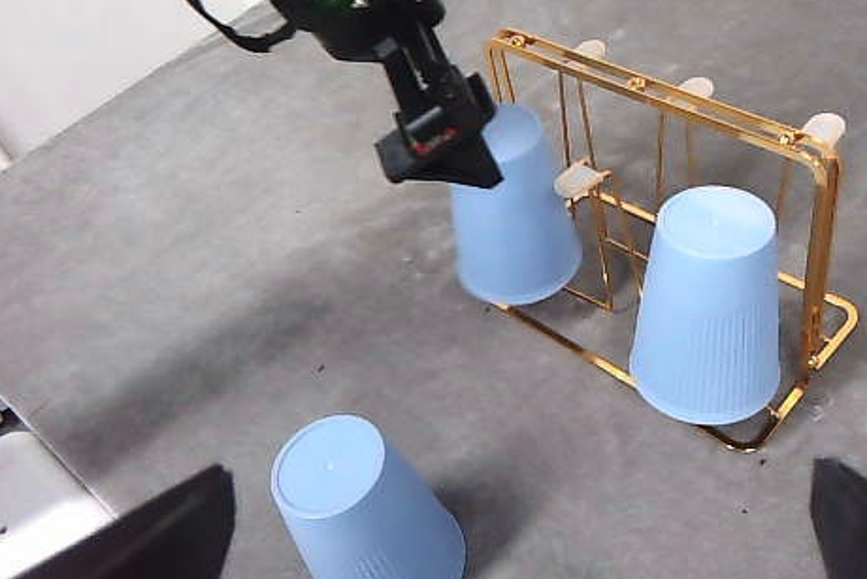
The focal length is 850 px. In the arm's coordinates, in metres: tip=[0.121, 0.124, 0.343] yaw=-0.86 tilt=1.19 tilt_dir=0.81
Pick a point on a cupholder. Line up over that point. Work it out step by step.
Cupholder: at (658, 100)
Going straight down, the gripper lands: below the image
Offset right in the image ≈ 0.038 m
Offset up in the image ≈ 0.311 m
Image right, in the arm's axes = (cos(yaw), sin(yaw)) = (cos(-0.86), sin(-0.86)) = (0.652, -0.758)
Image up, in the arm's axes = (-sin(yaw), cos(yaw)) = (0.758, 0.652)
Move = offset right × image right + offset up × image up = 0.038 × (0.652, -0.758) + 0.311 × (0.758, 0.652) = (0.261, 0.174) m
Target = tip + move = (0.121, 0.124) + (0.261, 0.174) = (0.382, 0.298) m
Distance to move = √(0.261² + 0.174²) = 0.314 m
Lined up already (within 0.02 m)? 0.314 ≥ 0.02, so no
